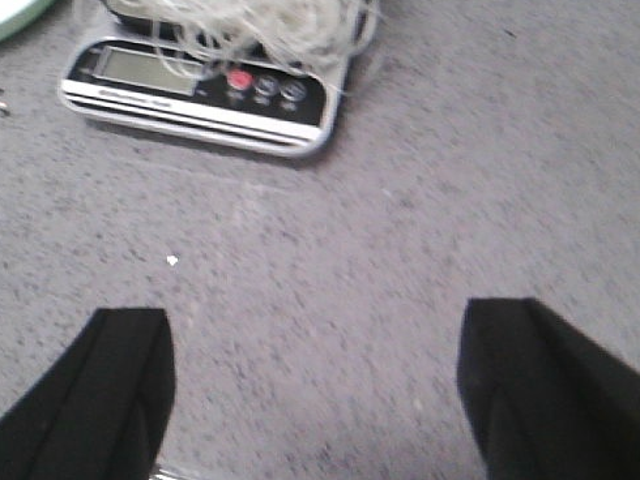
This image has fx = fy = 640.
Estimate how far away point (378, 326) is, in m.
0.29
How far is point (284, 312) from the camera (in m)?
0.30
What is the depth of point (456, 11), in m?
0.40
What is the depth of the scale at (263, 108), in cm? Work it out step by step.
True size ≈ 14.9 cm
Opposite edges: (76, 48), (334, 119)
Apparent size = √((334 − 76)² + (119 − 48)²) = 268 px
Distance from the camera = focal length × true size / apparent size = 640 × 14.9 / 268 = 35.6 cm
